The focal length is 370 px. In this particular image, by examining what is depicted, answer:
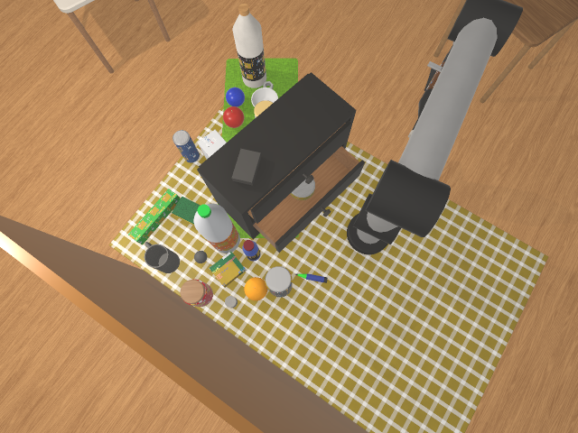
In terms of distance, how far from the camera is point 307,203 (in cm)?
119.3

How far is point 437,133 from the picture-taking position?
2.209 feet

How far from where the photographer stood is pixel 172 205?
3.904ft

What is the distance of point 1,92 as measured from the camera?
213.1 cm

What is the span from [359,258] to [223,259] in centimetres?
42.4

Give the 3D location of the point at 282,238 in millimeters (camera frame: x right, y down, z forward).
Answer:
(-19, 63, 1054)

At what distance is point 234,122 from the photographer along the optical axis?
1.248m

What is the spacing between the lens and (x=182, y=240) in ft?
3.889

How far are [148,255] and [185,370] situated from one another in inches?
21.52

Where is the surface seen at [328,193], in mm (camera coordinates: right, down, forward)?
(116, -68, 1092)

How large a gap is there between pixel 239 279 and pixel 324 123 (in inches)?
20.94

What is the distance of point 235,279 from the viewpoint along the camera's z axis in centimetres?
114.6

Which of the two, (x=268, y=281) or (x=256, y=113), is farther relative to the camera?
(x=256, y=113)

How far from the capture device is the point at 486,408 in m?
1.628

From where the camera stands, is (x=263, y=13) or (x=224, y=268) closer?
(x=224, y=268)

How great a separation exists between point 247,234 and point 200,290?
0.798 feet

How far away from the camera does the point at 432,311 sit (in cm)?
111.2

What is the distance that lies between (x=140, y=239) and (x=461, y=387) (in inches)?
40.91

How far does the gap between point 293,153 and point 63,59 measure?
6.469 feet

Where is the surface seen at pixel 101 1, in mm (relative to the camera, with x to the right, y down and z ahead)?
(-1170, -1344, 2314)

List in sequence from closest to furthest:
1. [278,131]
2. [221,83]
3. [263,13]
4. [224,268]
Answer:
1. [278,131]
2. [224,268]
3. [221,83]
4. [263,13]

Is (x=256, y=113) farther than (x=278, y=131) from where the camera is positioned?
Yes

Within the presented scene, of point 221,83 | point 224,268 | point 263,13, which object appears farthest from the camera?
point 263,13
